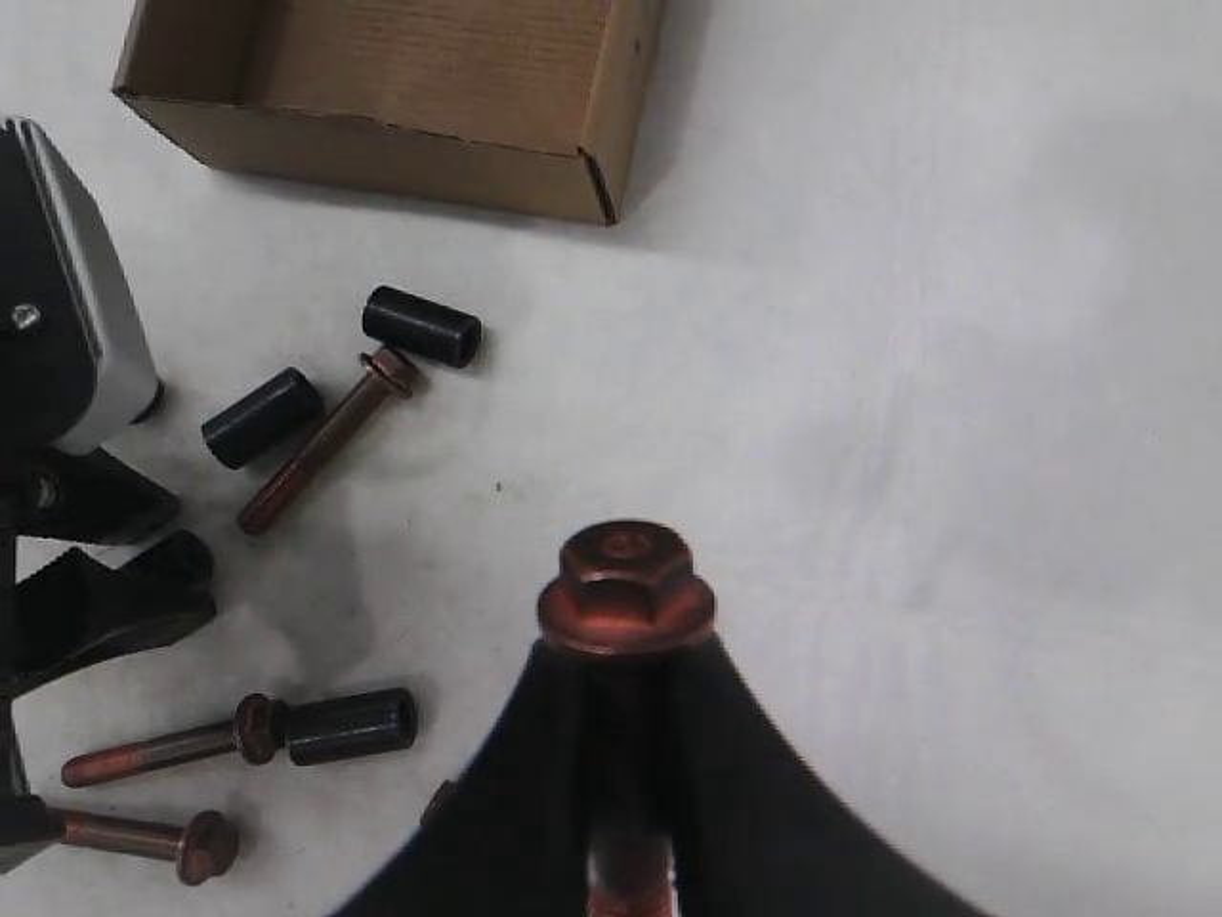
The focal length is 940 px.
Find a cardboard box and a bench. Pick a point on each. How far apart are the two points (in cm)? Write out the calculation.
Cardboard box: pixel (365, 155), depth ≈ 28.2 cm
Bench: pixel (955, 383), depth ≈ 28.0 cm
Difference in the image plane ≈ 18.8 cm
Depth difference = 28.2 - 28.0 = 0.2 cm
Total distance = √(difference in the image plane² + depth difference²) = √(18.8² + 0.2²) = 18.8 cm
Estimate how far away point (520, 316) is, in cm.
29.8
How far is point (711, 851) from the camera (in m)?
0.072
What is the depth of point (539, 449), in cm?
29.0
